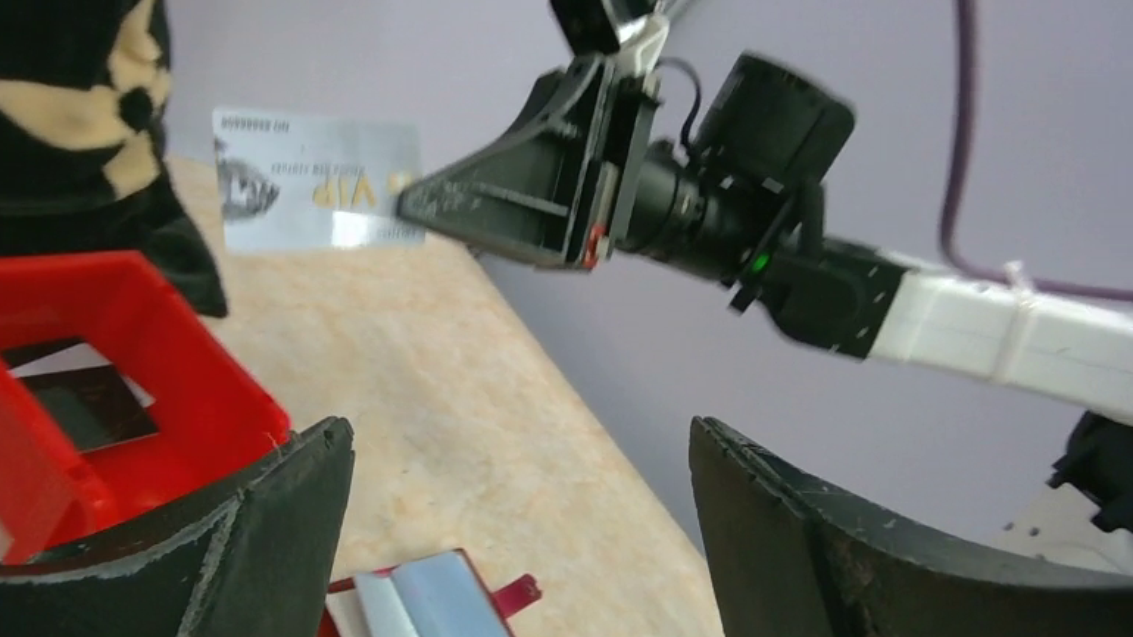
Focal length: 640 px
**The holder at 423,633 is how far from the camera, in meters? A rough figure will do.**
Approximately 0.41 m.

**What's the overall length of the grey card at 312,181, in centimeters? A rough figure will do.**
It measures roughly 8 cm.

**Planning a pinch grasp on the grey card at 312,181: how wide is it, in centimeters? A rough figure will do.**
It's about 5 cm across.

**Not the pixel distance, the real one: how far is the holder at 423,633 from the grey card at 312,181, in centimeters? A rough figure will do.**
Roughly 29 cm in a straight line.

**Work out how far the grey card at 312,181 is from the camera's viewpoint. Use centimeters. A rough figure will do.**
Approximately 26 cm.

